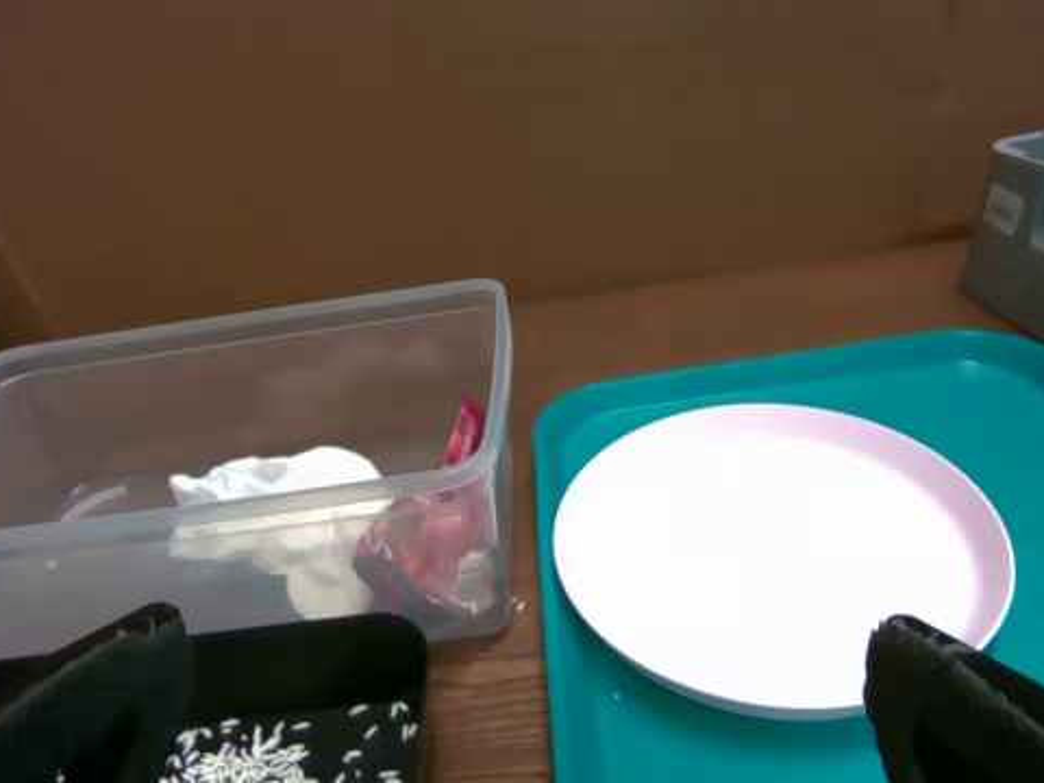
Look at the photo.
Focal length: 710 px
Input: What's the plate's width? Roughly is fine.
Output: 7 inches
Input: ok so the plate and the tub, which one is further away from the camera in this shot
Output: the tub
